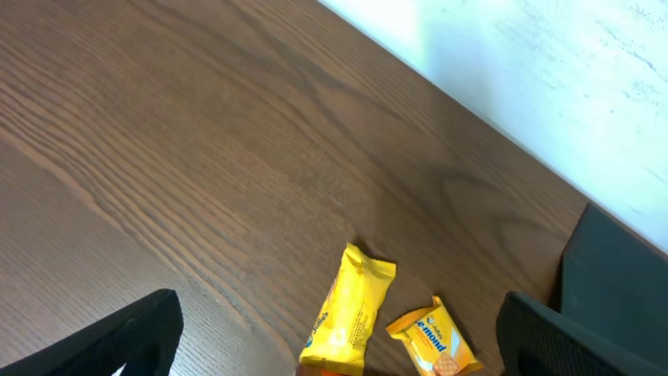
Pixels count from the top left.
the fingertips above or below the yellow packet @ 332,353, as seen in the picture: above
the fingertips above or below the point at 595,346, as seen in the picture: above
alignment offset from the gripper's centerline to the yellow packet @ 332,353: left: 3 mm, down: 201 mm
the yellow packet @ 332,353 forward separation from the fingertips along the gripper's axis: 141 mm
